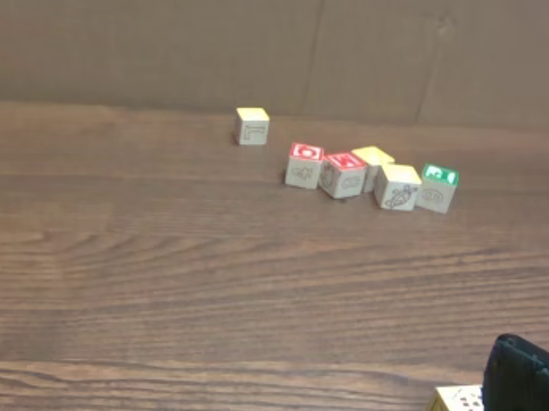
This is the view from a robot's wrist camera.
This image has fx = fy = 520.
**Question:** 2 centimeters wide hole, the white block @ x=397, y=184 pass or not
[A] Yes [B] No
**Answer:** B

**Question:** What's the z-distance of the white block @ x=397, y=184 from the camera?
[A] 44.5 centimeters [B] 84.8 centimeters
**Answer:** A

